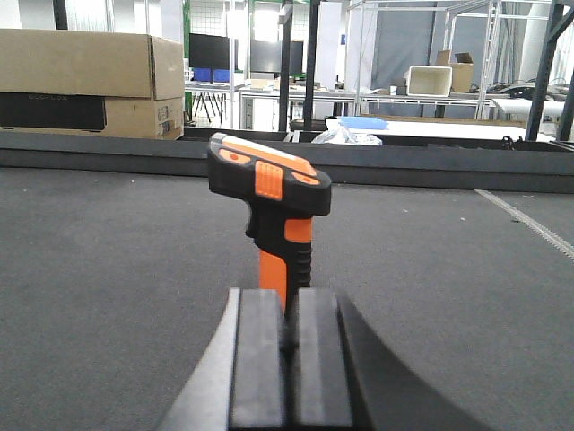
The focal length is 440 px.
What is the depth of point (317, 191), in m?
0.327
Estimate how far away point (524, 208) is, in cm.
82.2
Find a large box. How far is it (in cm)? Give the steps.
Pixel: (70, 83)
Endpoints: (88, 134), (93, 33)
Apparent span = √((93 − 88)² + (134 − 33)²) = 101 px
Actual span ≈ 21.7 cm
Depth = focal length × actual span / apparent span = 440 × 21.7 / 101 = 94.5 cm
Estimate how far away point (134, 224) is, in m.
0.684
